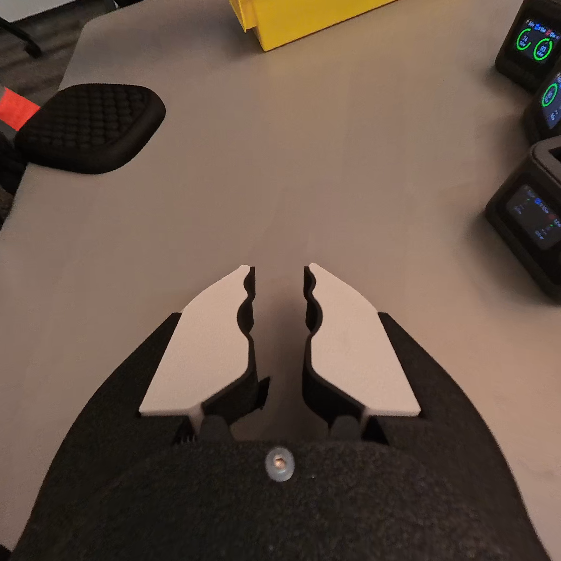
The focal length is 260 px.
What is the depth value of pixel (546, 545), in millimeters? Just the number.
104
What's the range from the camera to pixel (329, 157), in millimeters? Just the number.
223
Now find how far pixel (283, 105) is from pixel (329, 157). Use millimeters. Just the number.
94
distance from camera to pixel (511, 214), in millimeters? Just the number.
150
